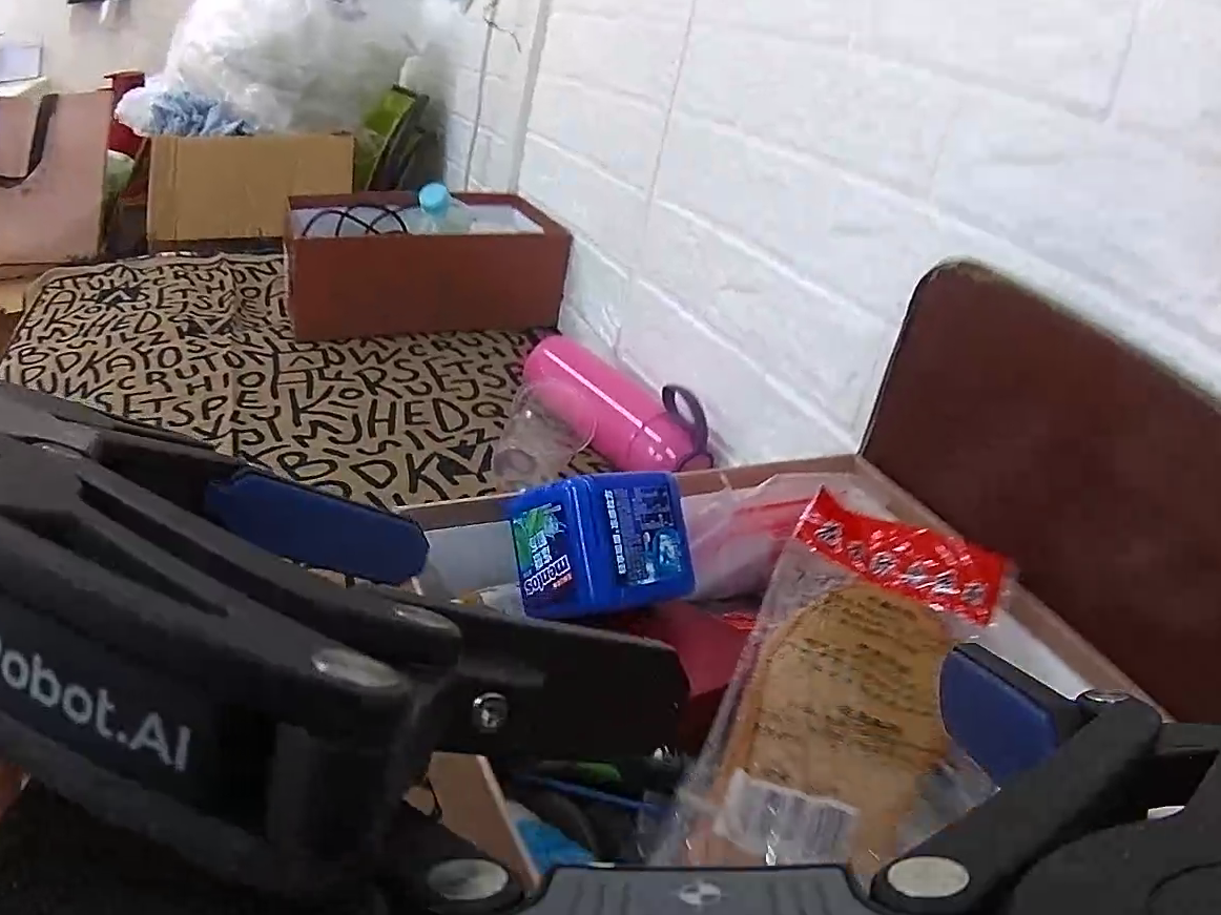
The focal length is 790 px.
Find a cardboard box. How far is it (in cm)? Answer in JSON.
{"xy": [213, 186], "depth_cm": 90.1}
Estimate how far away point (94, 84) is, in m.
1.38
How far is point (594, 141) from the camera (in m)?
0.71
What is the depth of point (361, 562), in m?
0.17
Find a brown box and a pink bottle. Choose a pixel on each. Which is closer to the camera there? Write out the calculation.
Brown box: at (389, 282), depth ≈ 68.2 cm
Pink bottle: at (639, 429), depth ≈ 58.0 cm
Compare the depths: 58.0 < 68.2
Closer to the camera: pink bottle
